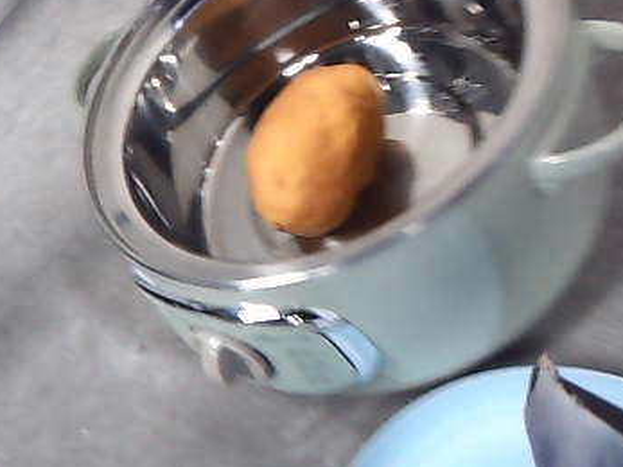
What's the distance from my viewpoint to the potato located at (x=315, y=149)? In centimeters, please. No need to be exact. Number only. 39
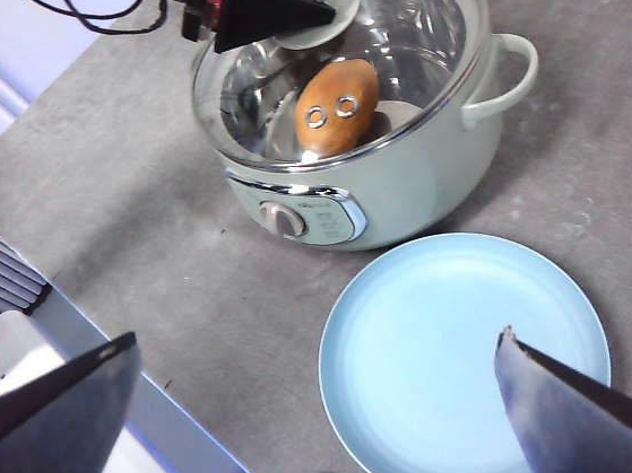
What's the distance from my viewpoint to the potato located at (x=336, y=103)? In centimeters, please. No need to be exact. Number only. 42
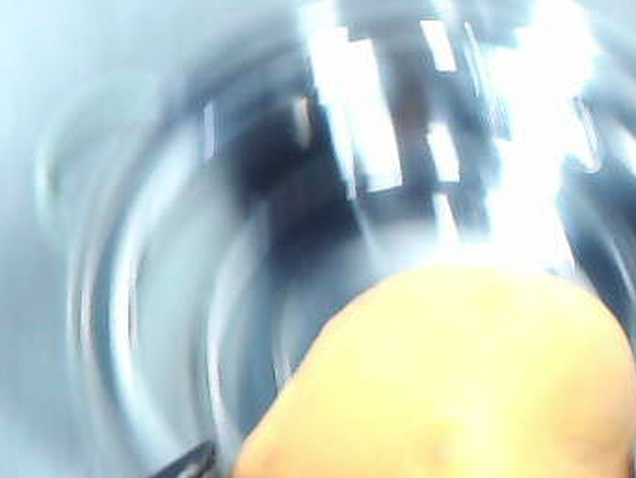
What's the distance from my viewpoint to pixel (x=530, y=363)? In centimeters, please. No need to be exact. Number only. 11
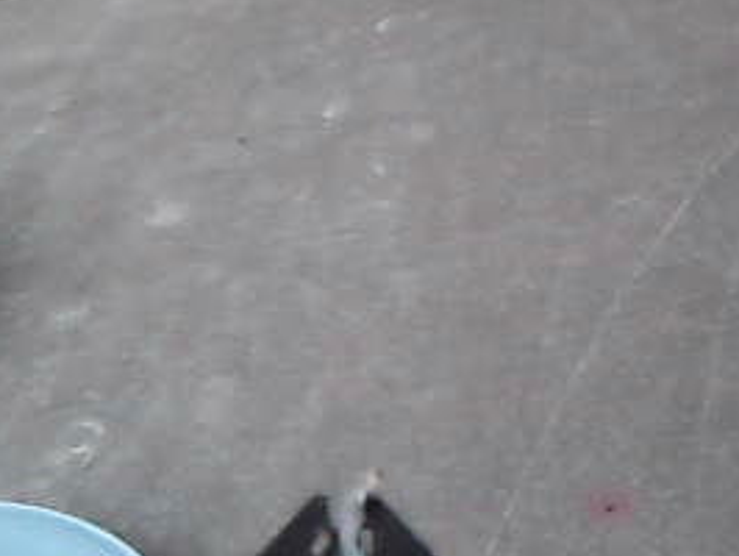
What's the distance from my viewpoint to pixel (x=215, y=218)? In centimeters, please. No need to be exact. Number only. 46
